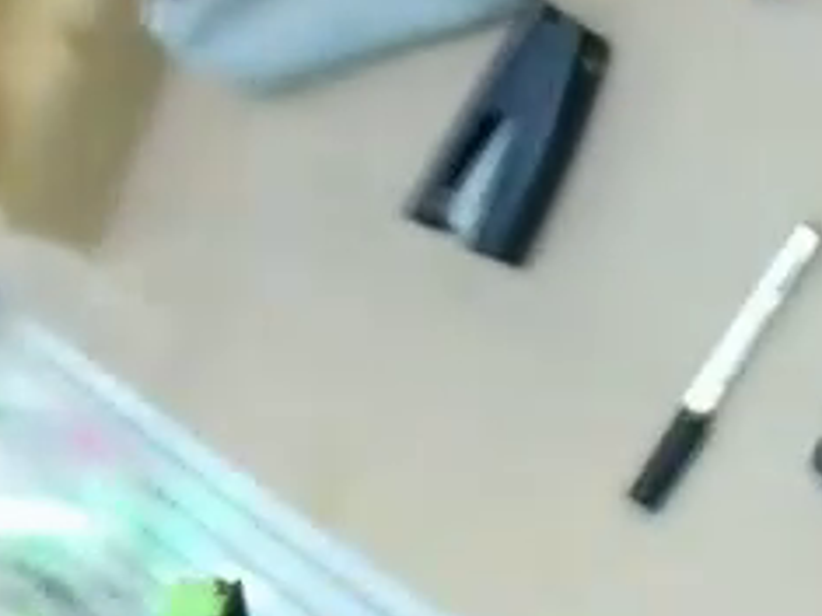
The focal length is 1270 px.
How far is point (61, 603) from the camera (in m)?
0.905
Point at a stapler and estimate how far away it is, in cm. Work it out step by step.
Pixel: (484, 194)
Endpoints: (463, 239), (573, 19)
Size in pixels = sqrt((573 - 463)**2 + (239 - 19)**2) = 246 px
True size ~ 11.0 cm
Depth = focal length * true size / size in pixels = 1270 * 11.0 / 246 = 56.8 cm
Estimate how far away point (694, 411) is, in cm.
51.8
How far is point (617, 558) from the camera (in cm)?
53.5
